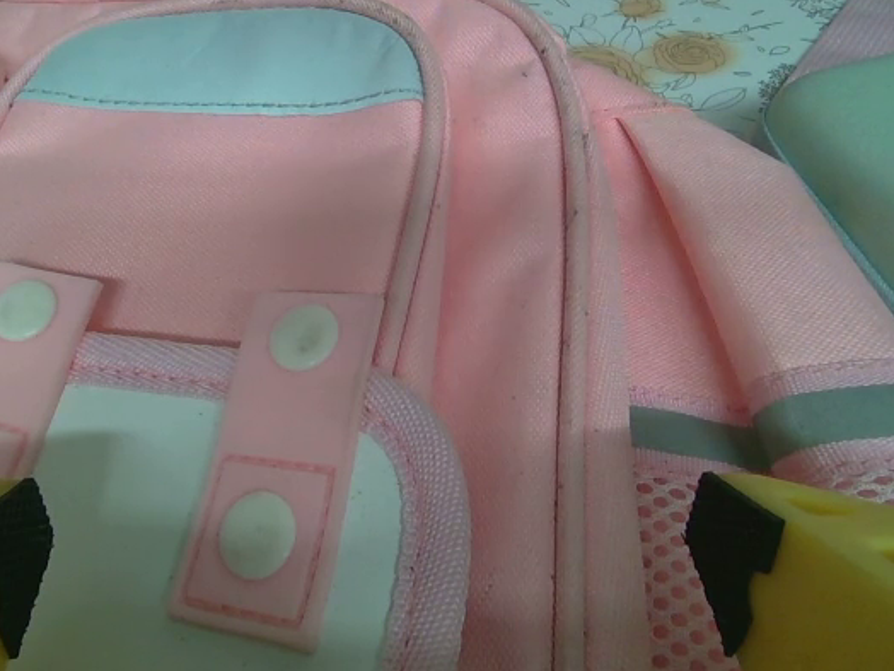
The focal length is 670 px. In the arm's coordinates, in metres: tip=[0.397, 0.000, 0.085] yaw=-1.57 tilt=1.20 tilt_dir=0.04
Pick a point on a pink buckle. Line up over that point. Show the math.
Pink buckle: pixel (258, 560)
Going straight down, the gripper lands at: (375, 530)
Error right in the image ≈ -0.018 m
Error up in the image ≈ -0.003 m
Image right, in the arm's axes = (cos(yaw), sin(yaw)) = (cos(-1.57), sin(-1.57)) = (0.001, -1.000)
Image up, in the arm's axes = (-sin(yaw), cos(yaw)) = (1.000, 0.001)
Move = error right * image right + error up * image up = -0.018 * (0.001, -1.000) + (-0.003) * (1.000, 0.001) = (-0.003, 0.018) m
Goal = tip + move = (0.397, 0.000) + (-0.003, 0.018) = (0.394, 0.018) m
Distance to move = sqrt((-0.003)^2 + 0.018^2) = 0.018 m
Lined up before moving (within 0.02 m)? 0.018 < 0.02, so yes
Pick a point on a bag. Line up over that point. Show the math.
Bag: pixel (335, 173)
Going straight down, the gripper lands at: (375, 530)
Error right in the image ≈ -0.007 m
Error up in the image ≈ 0.073 m
Image right, in the arm's axes = (cos(yaw), sin(yaw)) = (cos(-1.57), sin(-1.57)) = (0.001, -1.000)
Image up, in the arm's axes = (-sin(yaw), cos(yaw)) = (1.000, 0.001)
Move = error right * image right + error up * image up = -0.007 * (0.001, -1.000) + 0.073 * (1.000, 0.001) = (0.073, 0.007) m
Goal = tip + move = (0.397, 0.000) + (0.073, 0.007) = (0.470, 0.007) m
Distance to move = sqrt(0.073^2 + 0.007^2) = 0.073 m
Lined up before moving (within 0.02 m)? 0.073 >= 0.02, so no
